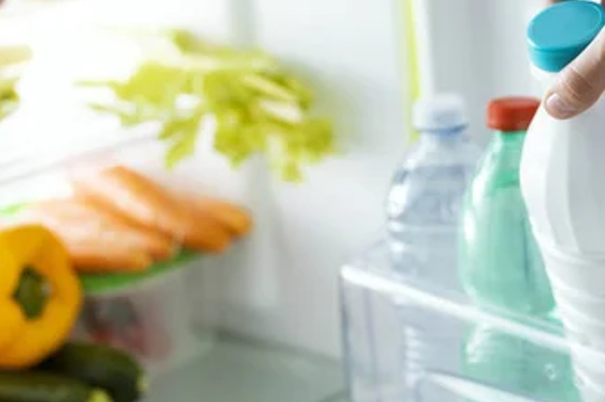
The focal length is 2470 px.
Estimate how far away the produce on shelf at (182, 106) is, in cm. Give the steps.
Edge pixels: (83, 82), (334, 147)
True size ≈ 17.8 cm
Size in pixels = √((334 − 83)² + (147 − 82)²) = 259 px
Depth = focal length × true size / size in pixels = 2470 × 17.8 / 259 = 169.8 cm
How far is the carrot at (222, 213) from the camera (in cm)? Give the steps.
Edge pixels: (182, 192), (243, 236)
True size ≈ 5.4 cm
Size in pixels = √((243 − 182)² + (236 − 192)²) = 75 px
Depth = focal length × true size / size in pixels = 2470 × 5.4 / 75 = 177.8 cm
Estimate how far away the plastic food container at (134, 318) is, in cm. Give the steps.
Edge pixels: (74, 337), (204, 293)
True size ≈ 9.6 cm
Size in pixels = √((204 − 74)² + (337 − 293)²) = 137 px
Depth = focal length × true size / size in pixels = 2470 × 9.6 / 137 = 173.1 cm
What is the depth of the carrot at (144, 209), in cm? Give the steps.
Edge pixels: (88, 173), (226, 245)
True size ≈ 11.0 cm
Size in pixels = √((226 − 88)² + (245 − 173)²) = 156 px
Depth = focal length × true size / size in pixels = 2470 × 11.0 / 156 = 174.2 cm
